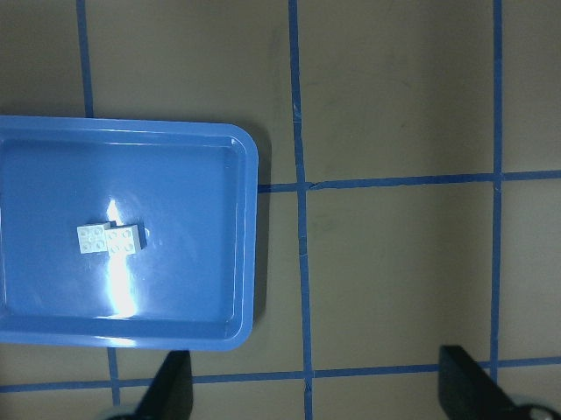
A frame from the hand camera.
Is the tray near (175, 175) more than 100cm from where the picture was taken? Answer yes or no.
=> No
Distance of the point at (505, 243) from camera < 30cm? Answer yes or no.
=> No
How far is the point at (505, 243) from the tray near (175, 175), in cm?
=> 41.2cm
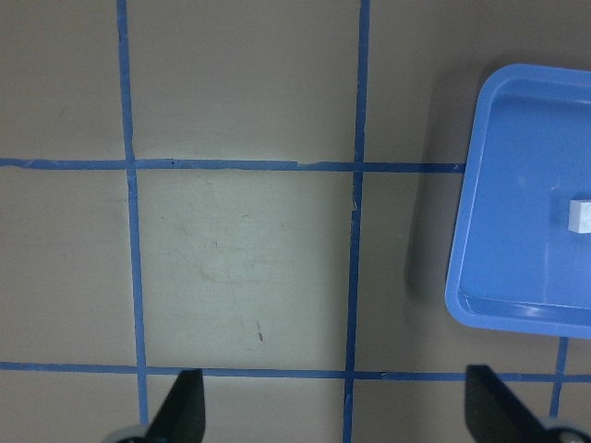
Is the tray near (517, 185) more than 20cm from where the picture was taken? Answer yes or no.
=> Yes
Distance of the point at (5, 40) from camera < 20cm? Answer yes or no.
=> No
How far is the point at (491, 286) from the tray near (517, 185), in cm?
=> 11.3cm
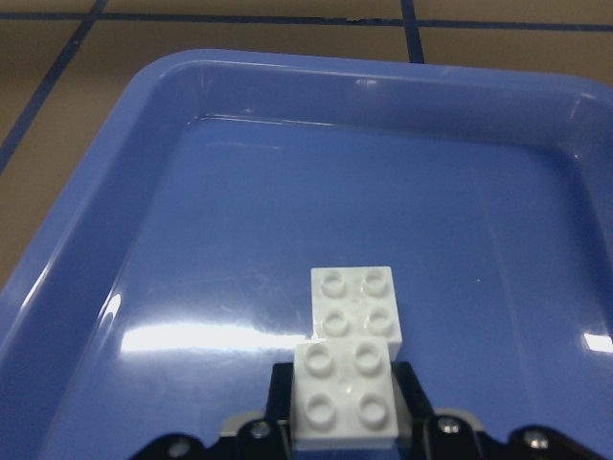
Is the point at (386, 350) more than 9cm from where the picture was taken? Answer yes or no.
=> Yes
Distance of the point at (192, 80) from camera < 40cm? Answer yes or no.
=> Yes
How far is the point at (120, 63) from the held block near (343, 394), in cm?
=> 26.6cm
